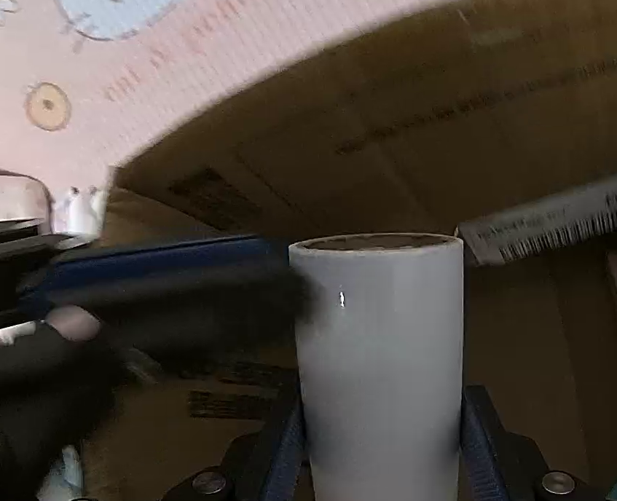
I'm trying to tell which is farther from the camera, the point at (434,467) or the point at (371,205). point at (371,205)
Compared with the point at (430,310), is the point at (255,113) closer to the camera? no
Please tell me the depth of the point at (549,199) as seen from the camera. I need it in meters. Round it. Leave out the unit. 0.15
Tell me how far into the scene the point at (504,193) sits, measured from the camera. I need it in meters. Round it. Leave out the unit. 0.15
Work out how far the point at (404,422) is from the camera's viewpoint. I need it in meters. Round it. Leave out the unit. 0.10
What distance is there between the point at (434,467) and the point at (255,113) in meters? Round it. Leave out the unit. 0.11
